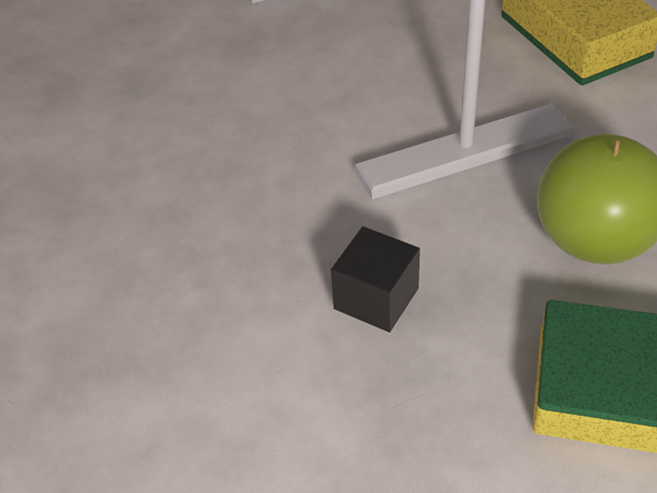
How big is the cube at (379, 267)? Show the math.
Physical size ≈ 5.5 cm
Edge pixels: (357, 319), (392, 237)
Size in the image = sqrt((392 - 357)^2 + (319 - 237)^2) = 89 px
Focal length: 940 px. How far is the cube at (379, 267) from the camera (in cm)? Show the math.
Distance from the camera = focal length * physical size / size in the image = 940 * 5.5 / 89 = 58.1 cm
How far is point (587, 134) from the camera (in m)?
0.691
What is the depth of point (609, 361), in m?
0.519
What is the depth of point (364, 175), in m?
0.658
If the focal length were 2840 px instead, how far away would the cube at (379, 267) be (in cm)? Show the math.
Distance from the camera = focal length * physical size / size in the image = 2840 * 5.5 / 89 = 175.5 cm
